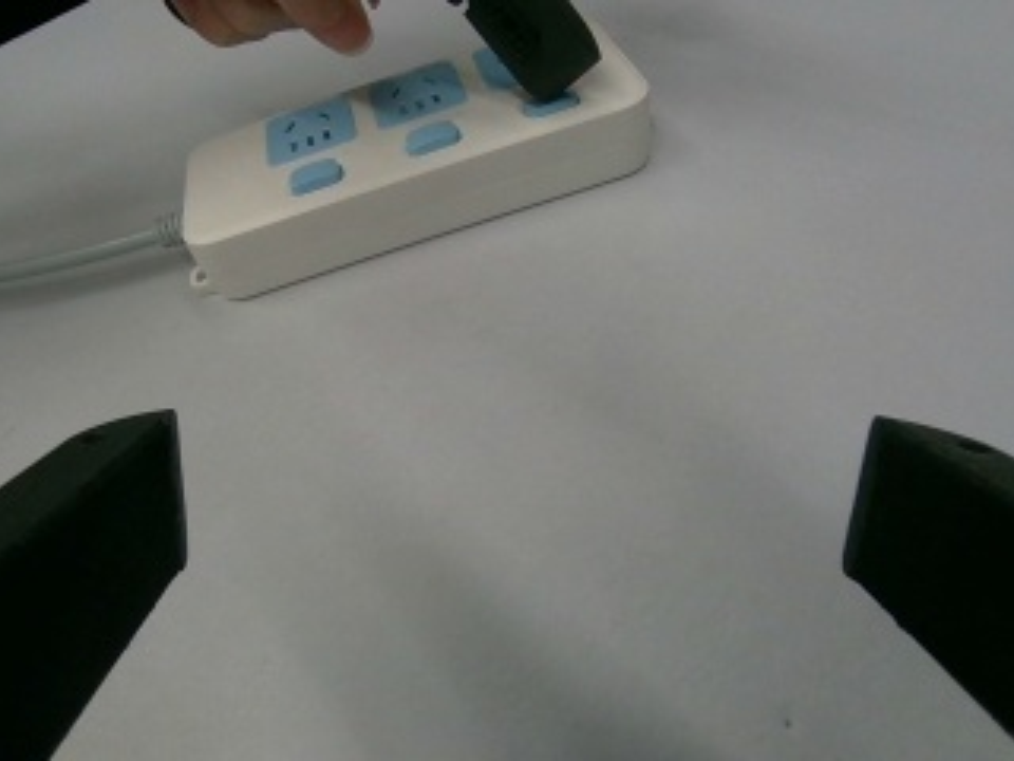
- the power strip located at column 407, row 156 max extent: 0.161 m.
